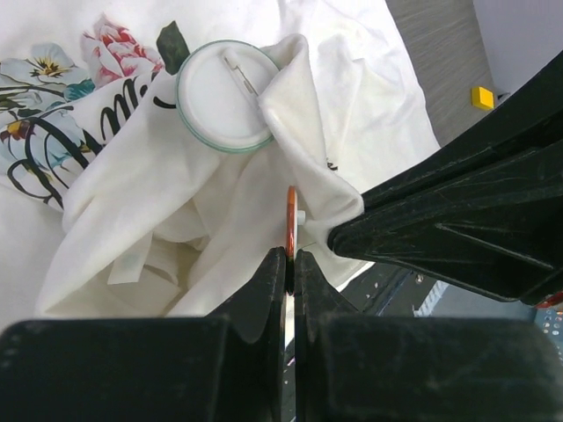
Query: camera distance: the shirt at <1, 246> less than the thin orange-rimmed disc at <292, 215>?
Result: No.
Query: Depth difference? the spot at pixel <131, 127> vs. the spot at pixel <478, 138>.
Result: 1.0 inches.
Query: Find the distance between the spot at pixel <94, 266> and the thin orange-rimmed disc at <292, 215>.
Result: 3.3 inches.
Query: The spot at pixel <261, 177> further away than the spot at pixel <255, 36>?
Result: No.
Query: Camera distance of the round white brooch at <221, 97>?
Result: 5.6 inches.
